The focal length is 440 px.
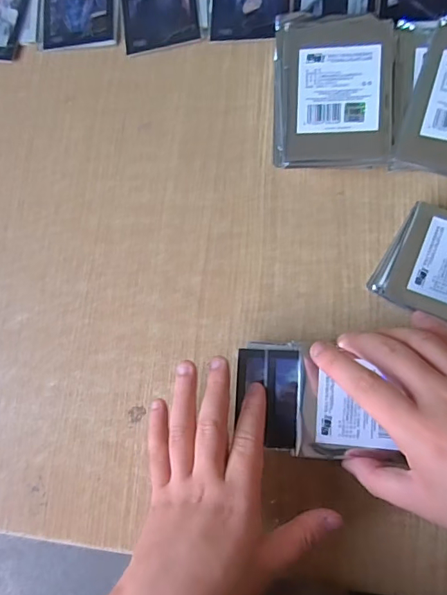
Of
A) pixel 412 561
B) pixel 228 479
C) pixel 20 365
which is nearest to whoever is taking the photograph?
pixel 228 479

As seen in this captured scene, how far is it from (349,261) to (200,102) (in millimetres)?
193

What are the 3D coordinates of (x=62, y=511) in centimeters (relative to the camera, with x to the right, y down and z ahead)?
(-13.3, 17.6, 34.3)

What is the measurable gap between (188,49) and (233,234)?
7.06 inches

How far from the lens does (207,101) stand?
39.9cm

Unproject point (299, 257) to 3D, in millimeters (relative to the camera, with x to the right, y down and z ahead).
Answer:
(62, -32, 368)

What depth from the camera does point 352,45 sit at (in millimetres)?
352

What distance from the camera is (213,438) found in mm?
283

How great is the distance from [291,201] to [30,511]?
1.112ft

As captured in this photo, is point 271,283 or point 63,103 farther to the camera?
point 63,103

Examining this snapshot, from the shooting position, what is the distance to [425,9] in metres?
0.397

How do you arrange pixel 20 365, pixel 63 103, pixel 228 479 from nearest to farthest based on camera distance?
pixel 228 479, pixel 20 365, pixel 63 103

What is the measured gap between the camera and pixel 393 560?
1.053 ft

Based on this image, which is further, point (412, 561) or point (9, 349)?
point (9, 349)

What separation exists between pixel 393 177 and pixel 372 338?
15.6 cm

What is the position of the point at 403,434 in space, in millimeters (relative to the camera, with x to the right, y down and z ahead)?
(100, 76, 247)

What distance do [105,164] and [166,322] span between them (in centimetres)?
15.5

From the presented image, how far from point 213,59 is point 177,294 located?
21.6 cm

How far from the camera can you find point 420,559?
32.0 cm

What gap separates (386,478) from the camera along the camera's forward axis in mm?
276

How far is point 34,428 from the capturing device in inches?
14.03

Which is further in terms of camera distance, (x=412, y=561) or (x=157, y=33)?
(x=157, y=33)

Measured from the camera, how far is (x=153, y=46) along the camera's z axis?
0.410 meters
